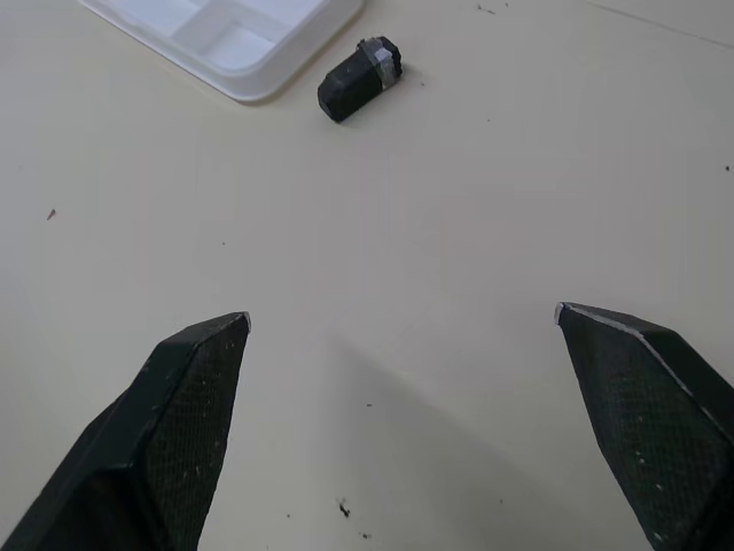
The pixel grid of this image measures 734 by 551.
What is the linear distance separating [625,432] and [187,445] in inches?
2.82

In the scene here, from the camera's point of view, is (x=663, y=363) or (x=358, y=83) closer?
(x=663, y=363)

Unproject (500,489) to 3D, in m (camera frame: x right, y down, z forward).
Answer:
(0.031, 0.048, 0.101)

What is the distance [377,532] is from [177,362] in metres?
0.079

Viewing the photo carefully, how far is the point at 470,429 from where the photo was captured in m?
0.119

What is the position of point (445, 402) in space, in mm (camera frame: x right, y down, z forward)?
(24, 36, 129)

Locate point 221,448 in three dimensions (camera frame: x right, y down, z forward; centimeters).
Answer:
(-2.6, 3.2, 8.3)

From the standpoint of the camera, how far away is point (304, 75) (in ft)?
0.717

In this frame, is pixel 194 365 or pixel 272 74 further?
pixel 272 74

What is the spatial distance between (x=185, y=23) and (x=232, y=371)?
0.194m

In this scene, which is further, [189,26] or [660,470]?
[189,26]

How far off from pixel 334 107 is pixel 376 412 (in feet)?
0.412

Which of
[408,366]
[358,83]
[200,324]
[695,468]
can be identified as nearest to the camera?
[695,468]

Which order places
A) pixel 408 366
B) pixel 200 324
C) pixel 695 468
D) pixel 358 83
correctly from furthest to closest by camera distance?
pixel 358 83 → pixel 408 366 → pixel 200 324 → pixel 695 468

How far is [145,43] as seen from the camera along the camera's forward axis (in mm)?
245

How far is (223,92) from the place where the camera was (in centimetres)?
21.8

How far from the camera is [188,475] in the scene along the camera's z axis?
2.66 inches

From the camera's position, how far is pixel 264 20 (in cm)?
23.4

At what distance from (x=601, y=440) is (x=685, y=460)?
23 millimetres

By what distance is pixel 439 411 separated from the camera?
12.9 cm

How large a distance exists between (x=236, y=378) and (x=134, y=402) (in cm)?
3.3

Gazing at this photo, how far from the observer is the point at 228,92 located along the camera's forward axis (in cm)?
21.5

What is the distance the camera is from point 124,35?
0.865ft
